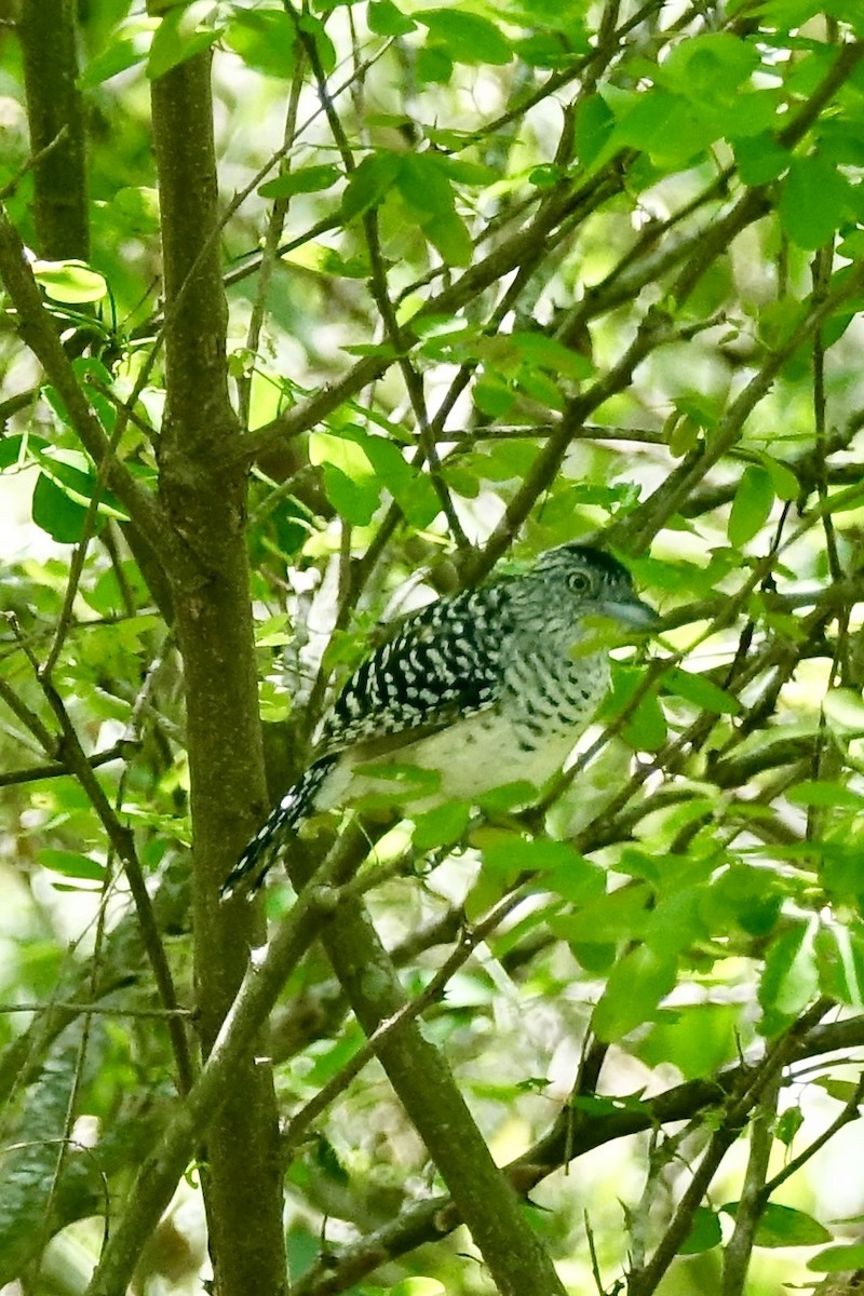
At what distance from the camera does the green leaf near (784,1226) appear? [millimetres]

It's 590 millimetres away.

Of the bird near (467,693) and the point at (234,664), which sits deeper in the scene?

The bird near (467,693) is further away.

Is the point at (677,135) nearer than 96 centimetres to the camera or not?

Yep

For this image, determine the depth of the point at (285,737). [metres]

0.725 metres or so.

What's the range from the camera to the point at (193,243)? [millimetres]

Roughly 567 millimetres.

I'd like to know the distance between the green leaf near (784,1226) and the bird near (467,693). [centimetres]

About 18.6 centimetres apart.

